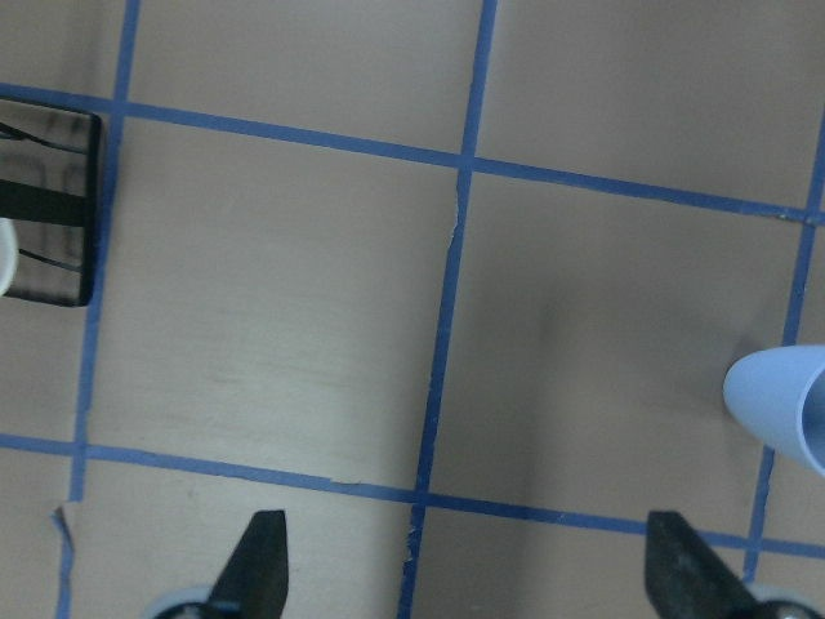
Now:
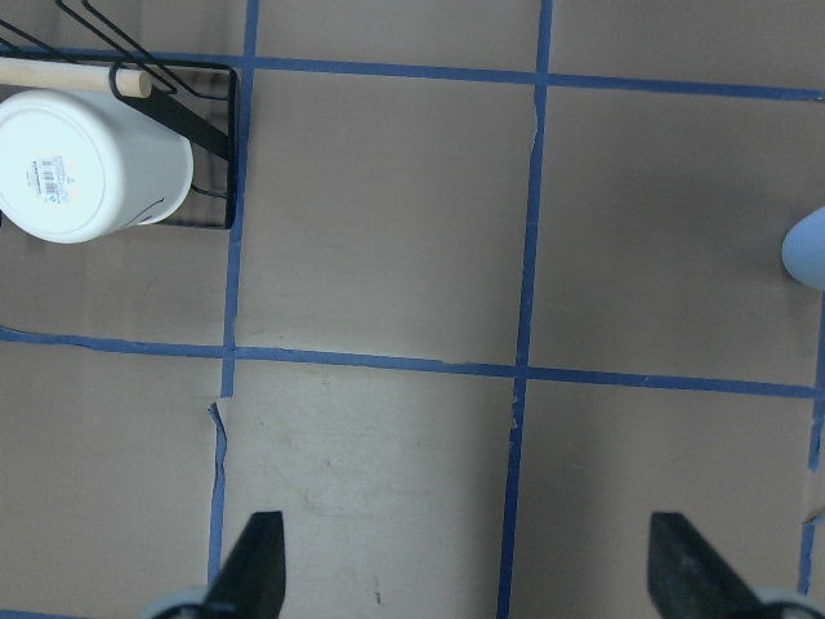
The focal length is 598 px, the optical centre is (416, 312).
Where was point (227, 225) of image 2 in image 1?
[82, 302]
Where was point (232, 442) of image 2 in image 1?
[80, 554]
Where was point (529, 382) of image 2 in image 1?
[428, 510]
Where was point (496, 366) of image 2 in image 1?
[392, 490]
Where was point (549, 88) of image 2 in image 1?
[475, 174]
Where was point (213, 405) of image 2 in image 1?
[58, 509]
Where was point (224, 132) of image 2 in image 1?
[81, 194]
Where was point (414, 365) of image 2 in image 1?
[296, 482]
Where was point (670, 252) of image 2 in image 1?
[600, 374]
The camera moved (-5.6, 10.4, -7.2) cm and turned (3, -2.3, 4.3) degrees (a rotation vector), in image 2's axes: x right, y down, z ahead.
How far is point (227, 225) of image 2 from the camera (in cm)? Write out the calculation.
In image 1: (82, 302)
Lens distortion: small
With the camera's turn undone = (82, 302) rotated by (-3, 2.3, -4.3) degrees = (114, 357)
Parallax in y = 357 − 225 = 132 px
Pixels from centre = 357 − 312 = 45 px
Depth = (focal length × move down − pixels from centre × move ahead) / parallax = (598 × 10.4 − 45 × (-7.2)) / 132 = (6219.2 − (-324)) / 132 = 6543.2 / 132 = 49.6 cm
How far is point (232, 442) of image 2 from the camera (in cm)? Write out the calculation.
In image 1: (80, 554)
Lens distortion: small
With the camera's turn undone = (80, 554) rotated by (-3, 2.3, -4.3) degrees = (123, 610)
Parallax in y = 610 − 442 = 168 px
Pixels from centre = 610 − 312 = 298 px
Depth = (focal length × move down − pixels from centre × move ahead) / parallax = (598 × 10.4 − 298 × (-7.2)) / 168 = (6219.2 − (-2145.6)) / 168 = 8364.8 / 168 = 49.8 cm
